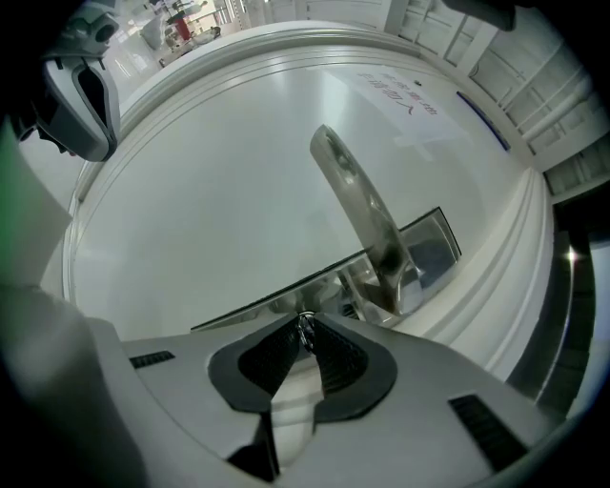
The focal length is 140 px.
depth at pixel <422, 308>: 11.7 centimeters
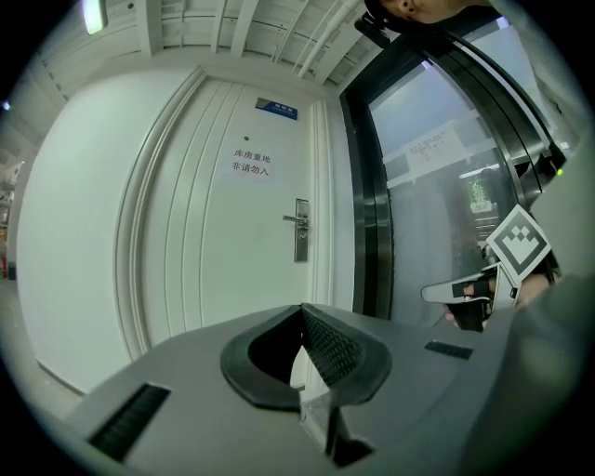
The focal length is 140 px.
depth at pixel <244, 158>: 63.9 centimeters
